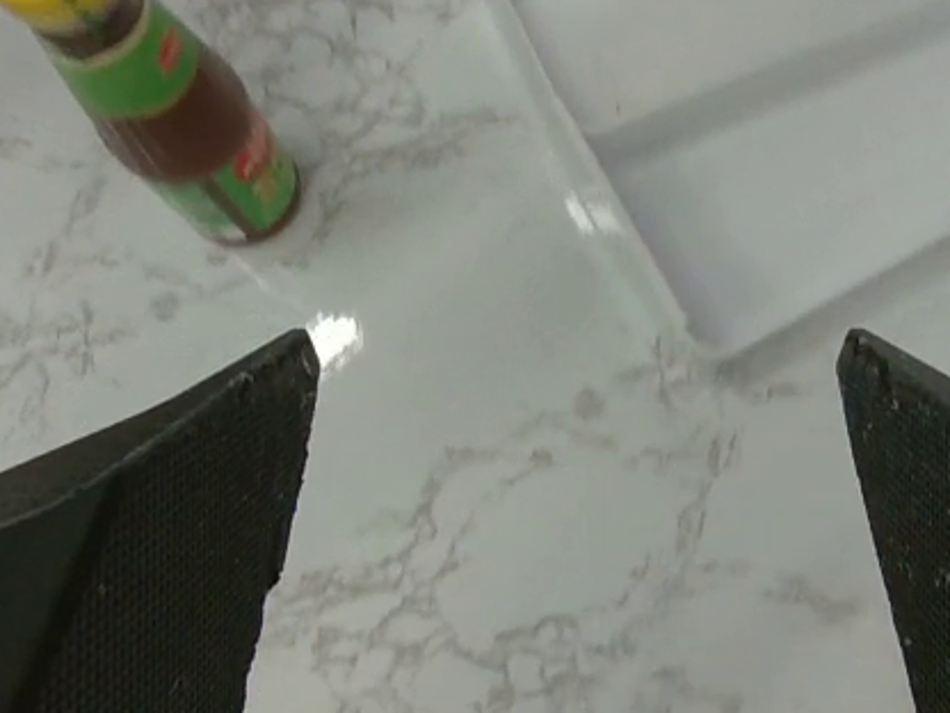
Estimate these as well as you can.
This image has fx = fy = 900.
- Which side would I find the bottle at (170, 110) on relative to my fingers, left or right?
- Left.
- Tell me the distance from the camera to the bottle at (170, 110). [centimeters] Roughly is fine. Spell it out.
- Twenty-nine centimetres.
